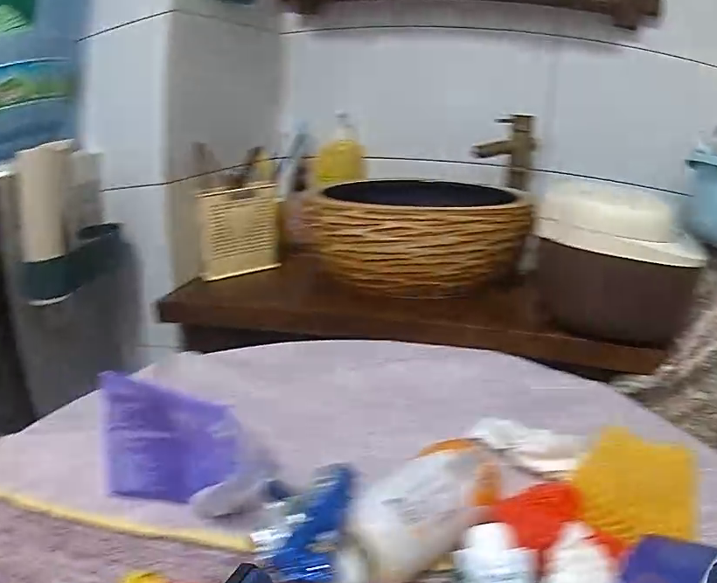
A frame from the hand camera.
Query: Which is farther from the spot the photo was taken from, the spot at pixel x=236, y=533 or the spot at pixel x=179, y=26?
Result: The more distant is the spot at pixel x=179, y=26.
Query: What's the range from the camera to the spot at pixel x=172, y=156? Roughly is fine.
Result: Around 88 cm.
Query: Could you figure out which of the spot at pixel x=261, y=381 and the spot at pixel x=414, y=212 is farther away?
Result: The more distant is the spot at pixel x=414, y=212.
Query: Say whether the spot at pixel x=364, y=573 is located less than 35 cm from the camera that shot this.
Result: Yes
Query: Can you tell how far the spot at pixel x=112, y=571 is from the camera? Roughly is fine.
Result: Around 31 cm.
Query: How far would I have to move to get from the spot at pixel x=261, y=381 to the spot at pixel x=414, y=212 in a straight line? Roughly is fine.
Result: I get 32 cm.
